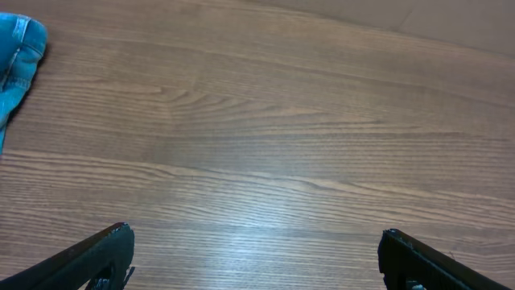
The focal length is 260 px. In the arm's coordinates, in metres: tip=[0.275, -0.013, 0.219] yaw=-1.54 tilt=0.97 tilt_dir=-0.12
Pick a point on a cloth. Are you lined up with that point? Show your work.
Cloth: at (22, 31)
Where the gripper would land if it went straight down: (212, 270)
Offset right in the image ≈ -0.266 m
Offset up in the image ≈ 0.264 m
Image right, in the arm's axes = (cos(yaw), sin(yaw)) = (cos(-1.54), sin(-1.54)) = (0.031, -1.000)
Image up, in the arm's axes = (-sin(yaw), cos(yaw)) = (1.000, 0.031)
Move = offset right · image right + offset up · image up = -0.266 · (0.031, -1.000) + 0.264 · (1.000, 0.031) = (0.256, 0.274) m
New position = tip + move = (0.275, -0.013) + (0.256, 0.274) = (0.531, 0.261) m
Distance to move = √(0.256² + 0.274²) = 0.375 m
Lined up (within 0.02 m)? 0.375 ≥ 0.02, so no
